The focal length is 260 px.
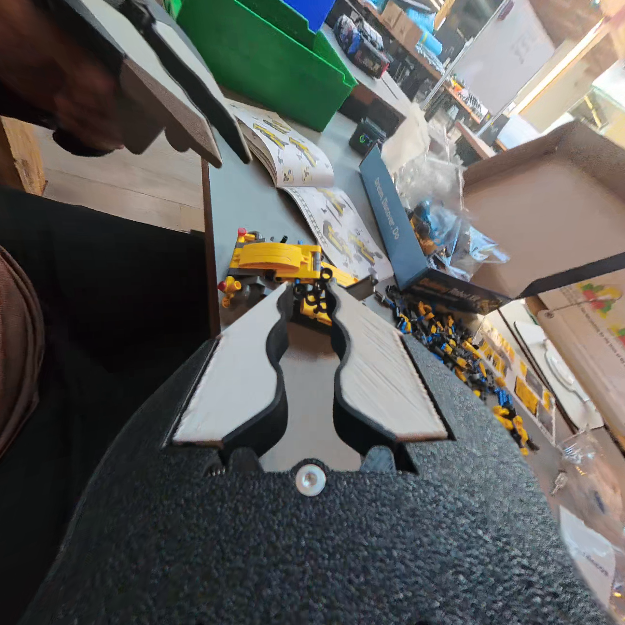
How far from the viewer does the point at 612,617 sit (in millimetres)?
252

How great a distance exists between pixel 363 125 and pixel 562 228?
0.437 metres

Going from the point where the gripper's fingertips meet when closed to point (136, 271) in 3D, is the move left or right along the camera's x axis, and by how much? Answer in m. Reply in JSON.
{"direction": "left", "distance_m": 0.216}

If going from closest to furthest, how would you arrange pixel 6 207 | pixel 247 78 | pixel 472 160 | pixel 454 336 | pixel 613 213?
1. pixel 6 207
2. pixel 454 336
3. pixel 247 78
4. pixel 613 213
5. pixel 472 160

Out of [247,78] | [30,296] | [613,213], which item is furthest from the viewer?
[613,213]

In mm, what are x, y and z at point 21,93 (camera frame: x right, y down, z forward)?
(-208, -157, 188)

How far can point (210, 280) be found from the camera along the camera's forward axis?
0.247 metres

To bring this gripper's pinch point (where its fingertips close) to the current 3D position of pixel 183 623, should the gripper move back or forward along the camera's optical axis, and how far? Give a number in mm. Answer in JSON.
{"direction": "back", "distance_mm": 117}

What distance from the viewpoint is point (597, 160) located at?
19.26 inches

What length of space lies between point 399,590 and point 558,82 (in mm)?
7640

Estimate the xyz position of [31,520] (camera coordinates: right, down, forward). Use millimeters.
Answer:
(-178, 132, 167)

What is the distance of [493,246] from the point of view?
48.2cm

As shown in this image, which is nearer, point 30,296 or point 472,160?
point 30,296

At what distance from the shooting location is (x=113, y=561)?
41 millimetres

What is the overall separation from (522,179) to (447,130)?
15.629 ft

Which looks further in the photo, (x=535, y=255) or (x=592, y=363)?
(x=535, y=255)

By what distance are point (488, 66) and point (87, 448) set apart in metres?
3.876

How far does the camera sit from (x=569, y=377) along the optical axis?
0.548 metres

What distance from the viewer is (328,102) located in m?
0.495

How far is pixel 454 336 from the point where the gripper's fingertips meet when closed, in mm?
325

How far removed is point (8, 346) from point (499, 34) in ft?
12.437

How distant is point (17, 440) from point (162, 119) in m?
0.241

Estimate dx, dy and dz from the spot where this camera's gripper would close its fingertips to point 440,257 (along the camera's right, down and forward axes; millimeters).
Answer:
(245, -90, 347)

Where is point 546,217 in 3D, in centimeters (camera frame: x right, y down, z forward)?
(45.0, -18.2, 50.4)

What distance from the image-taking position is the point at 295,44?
400 mm

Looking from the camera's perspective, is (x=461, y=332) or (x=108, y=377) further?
(x=461, y=332)

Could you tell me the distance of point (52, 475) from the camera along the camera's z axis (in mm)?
183
